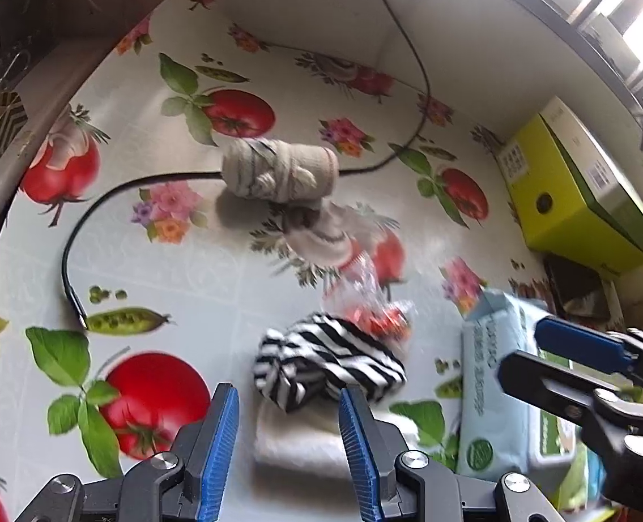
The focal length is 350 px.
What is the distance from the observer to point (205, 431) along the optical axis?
3.27 inches

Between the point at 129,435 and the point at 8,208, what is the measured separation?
21.9 centimetres

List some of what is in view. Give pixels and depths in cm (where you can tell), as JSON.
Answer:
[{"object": "yellow-green box", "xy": [582, 198]}, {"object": "black cable", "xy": [82, 221]}, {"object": "folded white towel", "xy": [304, 439], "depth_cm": 17.2}, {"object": "rolled beige sock", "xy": [282, 170], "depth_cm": 22.6}, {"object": "black-and-white striped cloth", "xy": [328, 360], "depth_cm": 17.6}]

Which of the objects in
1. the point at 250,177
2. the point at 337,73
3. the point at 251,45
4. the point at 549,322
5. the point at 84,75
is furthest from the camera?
the point at 337,73

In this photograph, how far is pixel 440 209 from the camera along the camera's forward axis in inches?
12.85

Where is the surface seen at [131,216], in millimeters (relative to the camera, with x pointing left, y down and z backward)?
(130, -34, -214)

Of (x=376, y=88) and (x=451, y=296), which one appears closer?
(x=451, y=296)

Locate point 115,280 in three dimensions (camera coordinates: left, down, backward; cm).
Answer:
(12.9, 0.9, -19.2)

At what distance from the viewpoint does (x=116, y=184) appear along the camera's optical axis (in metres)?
0.22

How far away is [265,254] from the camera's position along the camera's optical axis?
0.24m

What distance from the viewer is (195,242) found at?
22.4 cm

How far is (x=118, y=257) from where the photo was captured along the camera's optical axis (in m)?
0.20

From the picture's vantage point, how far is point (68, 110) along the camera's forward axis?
180 millimetres

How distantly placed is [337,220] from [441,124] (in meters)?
0.24

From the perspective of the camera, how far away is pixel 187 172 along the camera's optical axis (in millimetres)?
244

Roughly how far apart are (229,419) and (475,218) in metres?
0.33

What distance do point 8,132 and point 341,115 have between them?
325 mm

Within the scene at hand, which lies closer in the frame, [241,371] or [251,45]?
[241,371]
